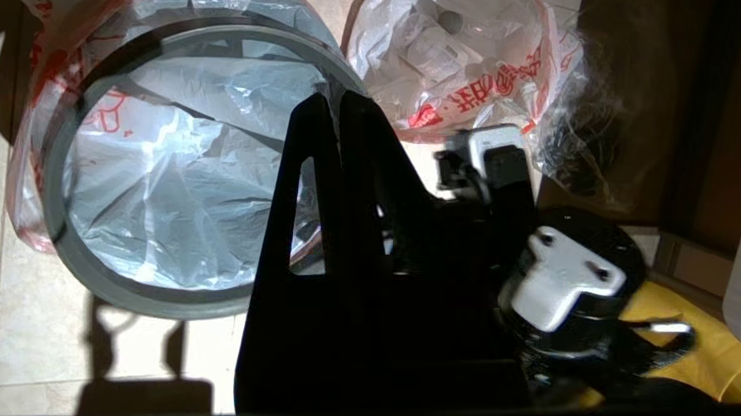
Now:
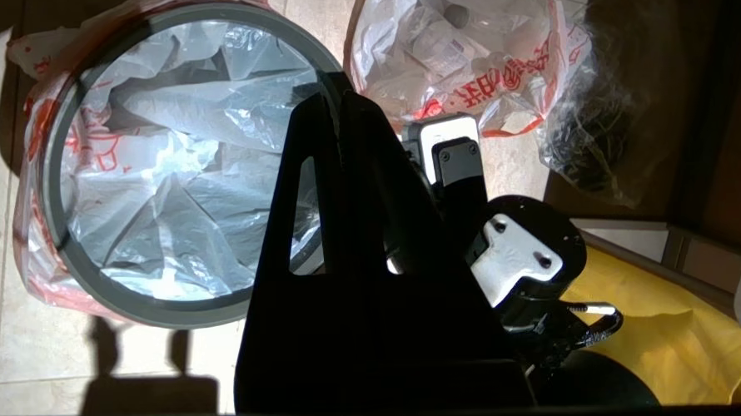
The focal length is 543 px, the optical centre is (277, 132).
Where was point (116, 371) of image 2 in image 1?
[111, 374]
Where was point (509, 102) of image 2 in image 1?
[502, 107]
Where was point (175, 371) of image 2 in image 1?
[170, 374]
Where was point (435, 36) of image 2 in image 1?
[429, 42]
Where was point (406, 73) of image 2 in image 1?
[401, 78]
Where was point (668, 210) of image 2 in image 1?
[660, 215]
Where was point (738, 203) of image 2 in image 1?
[727, 208]
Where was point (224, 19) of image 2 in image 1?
moved
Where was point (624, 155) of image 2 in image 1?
[615, 160]
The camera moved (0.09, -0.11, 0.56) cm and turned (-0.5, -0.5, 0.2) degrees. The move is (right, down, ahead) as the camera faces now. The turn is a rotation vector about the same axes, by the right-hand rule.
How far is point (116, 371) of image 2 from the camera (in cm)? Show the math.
Same point in image 1: (111, 374)
Lens distortion: small
Corrected for the turn = (111, 374) rotated by (0.5, 0.5, -0.2) degrees = (118, 368)
Disparity in y = 368 − 371 = -3 px, too small to triangulate
Estimated depth ≈ 72.2 cm
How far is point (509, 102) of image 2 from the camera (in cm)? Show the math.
Same point in image 1: (502, 107)
Lens distortion: small
Corrected for the turn = (502, 107) rotated by (0.5, 0.5, -0.2) degrees = (508, 101)
Disparity in x = 508 − 509 = -1 px, too small to triangulate
Estimated depth ≈ 51.1 cm
